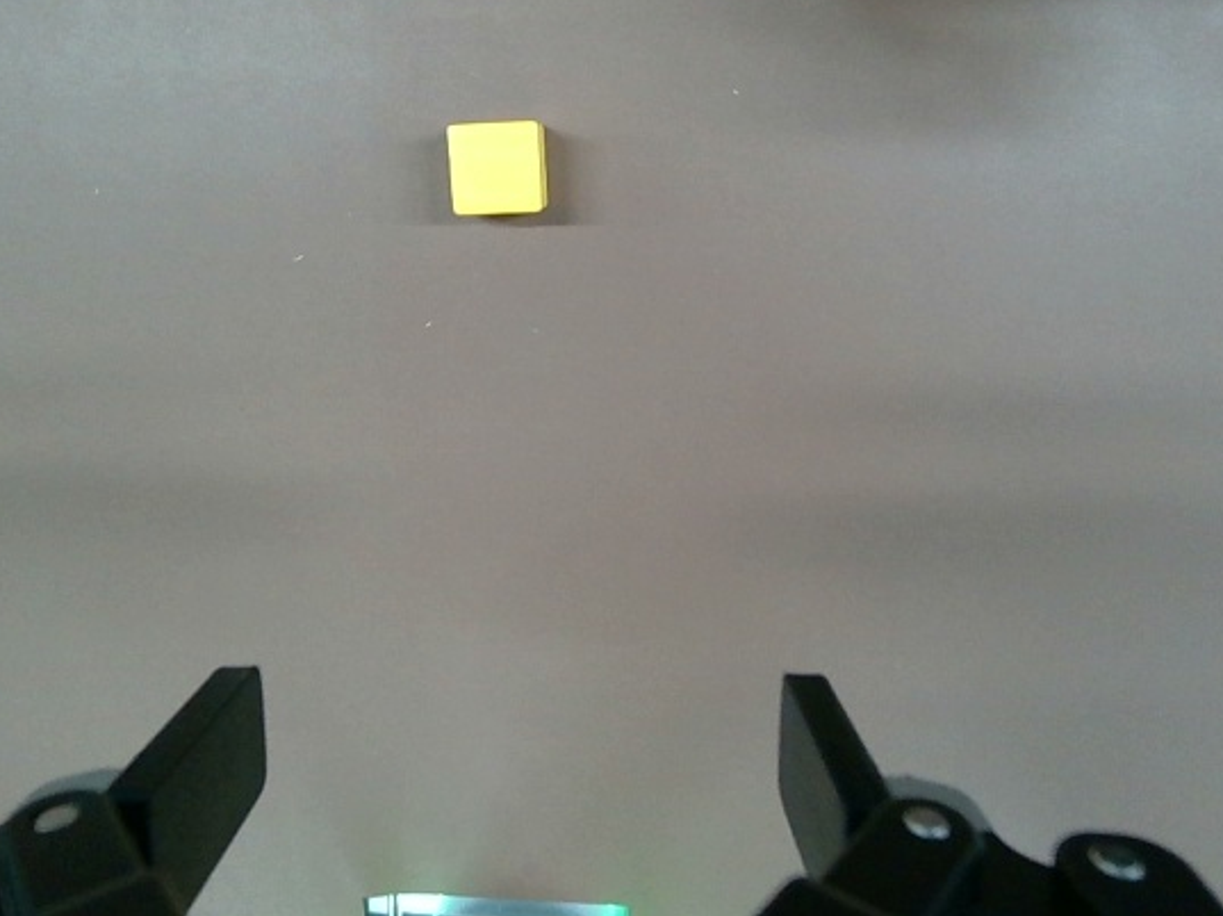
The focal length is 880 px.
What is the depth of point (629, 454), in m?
0.572
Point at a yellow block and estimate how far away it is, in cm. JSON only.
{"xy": [499, 156], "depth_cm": 48.4}
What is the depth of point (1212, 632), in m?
0.589
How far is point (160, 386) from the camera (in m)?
0.569
